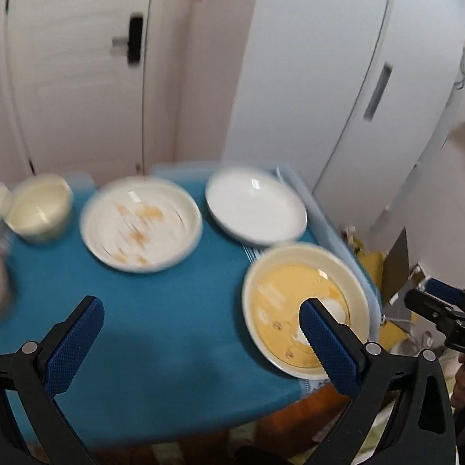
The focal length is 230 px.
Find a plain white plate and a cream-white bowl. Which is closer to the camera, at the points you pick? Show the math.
Plain white plate: pixel (256, 208), depth ~ 43.9 cm
Cream-white bowl: pixel (36, 211), depth ~ 33.2 cm
Comparison: 33.2 < 43.9
Answer: cream-white bowl
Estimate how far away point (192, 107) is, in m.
0.838
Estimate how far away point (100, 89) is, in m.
0.951
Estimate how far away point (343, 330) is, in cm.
7.9
